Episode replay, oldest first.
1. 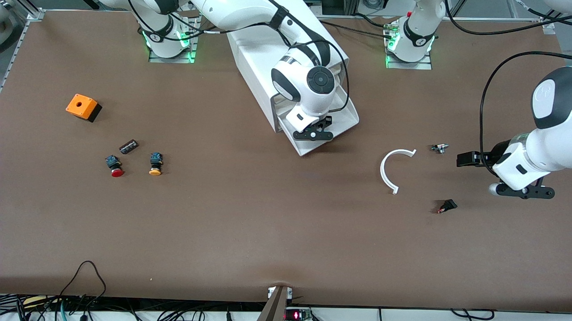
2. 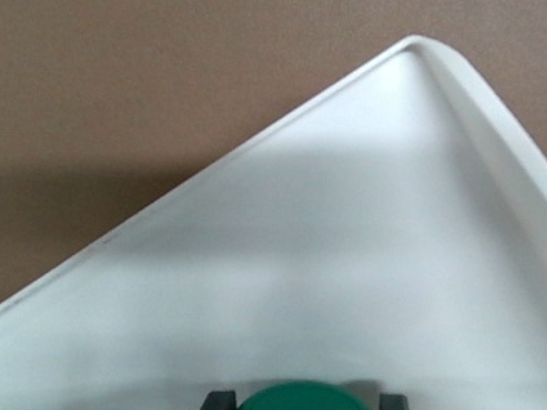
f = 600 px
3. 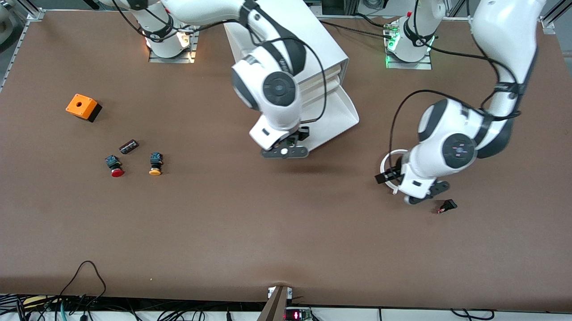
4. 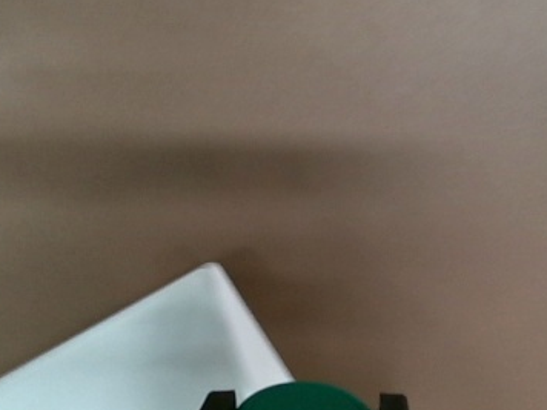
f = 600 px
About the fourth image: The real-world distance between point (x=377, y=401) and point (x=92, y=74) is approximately 26.7 cm.
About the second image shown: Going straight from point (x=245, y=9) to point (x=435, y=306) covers 13.5 cm.
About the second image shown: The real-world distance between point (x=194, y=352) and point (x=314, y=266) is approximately 4.1 cm.
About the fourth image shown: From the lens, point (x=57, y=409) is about 31.9 cm away.
